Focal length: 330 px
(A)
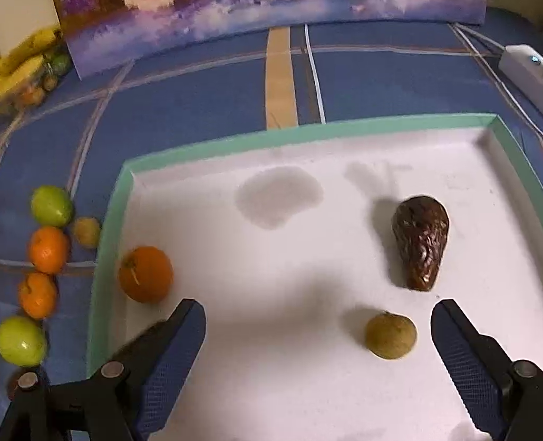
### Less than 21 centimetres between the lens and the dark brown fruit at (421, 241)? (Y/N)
Y

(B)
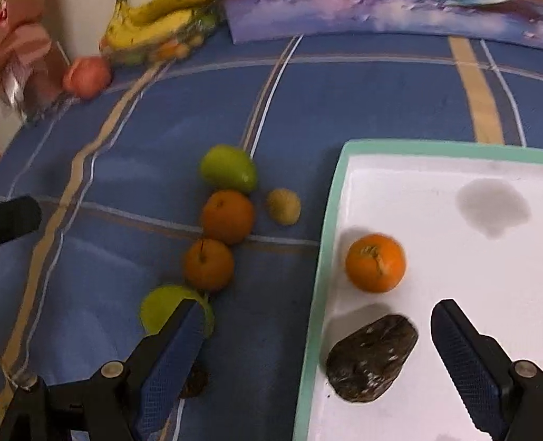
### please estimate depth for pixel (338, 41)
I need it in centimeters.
34.8

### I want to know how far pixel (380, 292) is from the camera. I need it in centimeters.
17.5

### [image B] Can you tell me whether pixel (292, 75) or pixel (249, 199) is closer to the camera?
pixel (249, 199)

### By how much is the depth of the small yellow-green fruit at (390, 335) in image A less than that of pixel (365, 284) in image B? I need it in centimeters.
3.0

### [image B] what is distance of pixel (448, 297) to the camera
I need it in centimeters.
17.2

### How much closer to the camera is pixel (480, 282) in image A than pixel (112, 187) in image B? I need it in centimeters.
15.1

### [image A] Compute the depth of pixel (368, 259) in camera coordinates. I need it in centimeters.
18.8

